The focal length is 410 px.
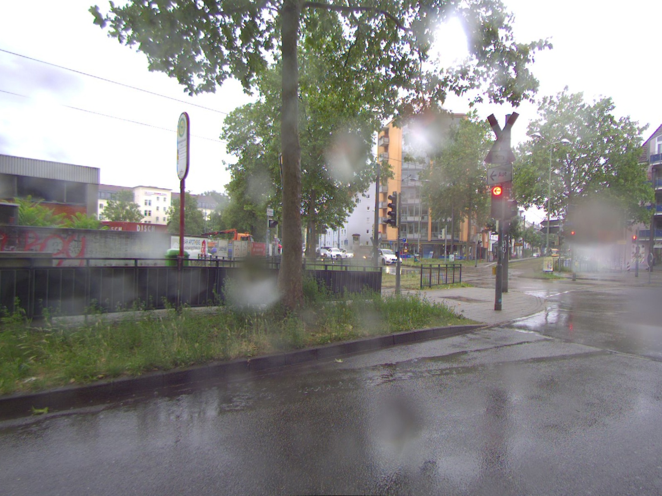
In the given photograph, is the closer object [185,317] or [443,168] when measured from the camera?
[185,317]

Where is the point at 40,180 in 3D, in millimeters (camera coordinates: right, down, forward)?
(-16017, -3552, 22945)

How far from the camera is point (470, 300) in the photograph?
1182cm

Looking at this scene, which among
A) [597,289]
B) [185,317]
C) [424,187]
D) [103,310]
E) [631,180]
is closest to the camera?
[103,310]

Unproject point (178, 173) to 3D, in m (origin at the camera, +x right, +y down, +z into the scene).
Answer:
(-2.76, -1.30, 7.48)

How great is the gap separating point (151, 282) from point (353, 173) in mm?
24390

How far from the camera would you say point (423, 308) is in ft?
28.4

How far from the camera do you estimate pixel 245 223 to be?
55.3 meters

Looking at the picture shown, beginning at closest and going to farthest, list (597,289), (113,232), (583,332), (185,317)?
(185,317)
(583,332)
(597,289)
(113,232)

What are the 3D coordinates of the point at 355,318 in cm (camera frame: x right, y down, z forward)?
(45, 122, 735)

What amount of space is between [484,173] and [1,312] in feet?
33.4

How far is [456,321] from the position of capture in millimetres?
8057

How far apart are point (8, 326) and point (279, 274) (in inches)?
150

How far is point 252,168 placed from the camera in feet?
93.2

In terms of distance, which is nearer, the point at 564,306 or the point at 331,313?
the point at 331,313

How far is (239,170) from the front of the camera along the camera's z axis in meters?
27.4

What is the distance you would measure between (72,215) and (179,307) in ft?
43.8

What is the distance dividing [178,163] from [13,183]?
16.3m

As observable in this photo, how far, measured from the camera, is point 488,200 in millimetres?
10651

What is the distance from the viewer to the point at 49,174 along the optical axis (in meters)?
19.8

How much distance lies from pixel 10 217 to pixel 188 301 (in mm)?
10925

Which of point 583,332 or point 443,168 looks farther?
point 443,168

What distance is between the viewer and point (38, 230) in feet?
48.6
